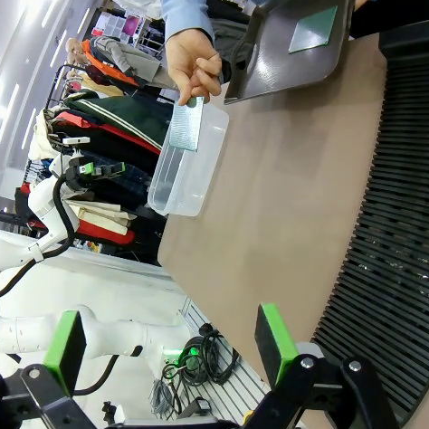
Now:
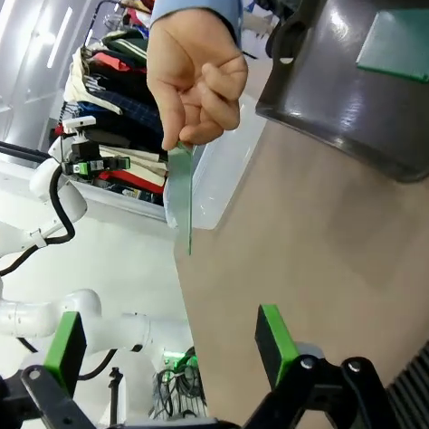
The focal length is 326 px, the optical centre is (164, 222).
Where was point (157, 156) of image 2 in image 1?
[118, 206]
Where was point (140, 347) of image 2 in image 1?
[140, 348]
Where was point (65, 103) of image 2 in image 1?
[30, 162]
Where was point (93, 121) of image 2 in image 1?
[88, 141]
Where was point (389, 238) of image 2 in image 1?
[332, 138]
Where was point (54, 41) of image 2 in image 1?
[4, 116]
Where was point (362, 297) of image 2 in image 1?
[327, 176]
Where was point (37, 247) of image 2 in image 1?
[35, 261]
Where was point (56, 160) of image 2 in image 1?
[56, 175]
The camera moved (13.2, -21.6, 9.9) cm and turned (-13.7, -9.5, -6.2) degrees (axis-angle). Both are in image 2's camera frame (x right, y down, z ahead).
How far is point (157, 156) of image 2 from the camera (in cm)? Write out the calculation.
Match in image 1: (118, 206)
Lens distortion: small
Corrected for the turn = (118, 206) rotated by (13.7, 9.5, 6.2) degrees = (178, 124)
Parallax in y = 124 − 156 = -32 px
Pixels from centre = 124 − 222 = -98 px
Depth = (focal length × move down − pixels from centre × move ahead) ÷ parallax = (326 × (-21.6) − (-98) × 9.9) ÷ (-32) = (-7041.6 − (-970.2)) ÷ (-32) = -6071.4 ÷ (-32) = 189.7 cm
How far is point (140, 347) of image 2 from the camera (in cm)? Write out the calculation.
Match in image 1: (140, 348)
Lens distortion: too large to triangulate
Estimated depth ≈ 90.2 cm
